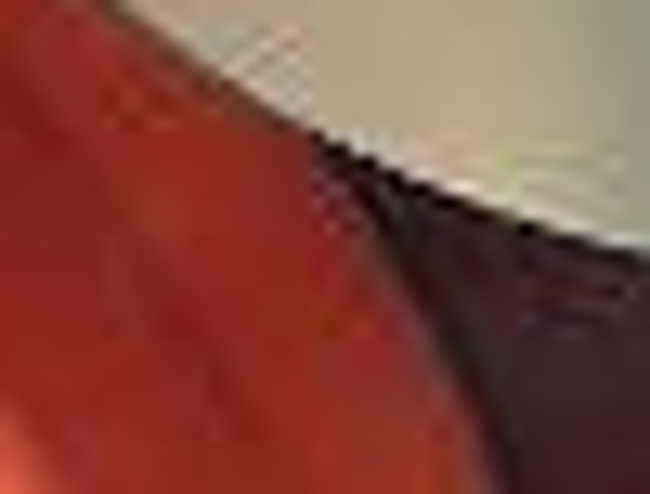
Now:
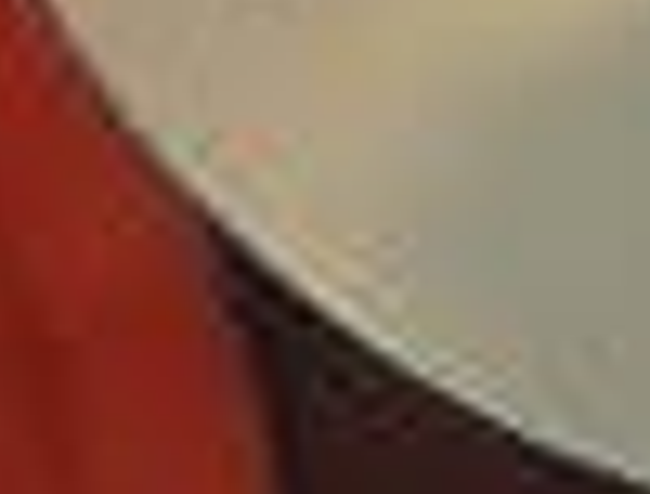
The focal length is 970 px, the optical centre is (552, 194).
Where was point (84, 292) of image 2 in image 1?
[219, 250]
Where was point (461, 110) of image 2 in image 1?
out of view
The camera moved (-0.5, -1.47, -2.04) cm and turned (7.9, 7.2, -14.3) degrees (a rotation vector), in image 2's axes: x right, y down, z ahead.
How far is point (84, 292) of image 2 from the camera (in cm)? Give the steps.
In image 1: (219, 250)
Lens distortion: too large to triangulate
Depth ≈ 89.8 cm
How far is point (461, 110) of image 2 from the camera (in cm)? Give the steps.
In image 1: out of view, so can't triangulate
Depth ≈ 33.6 cm
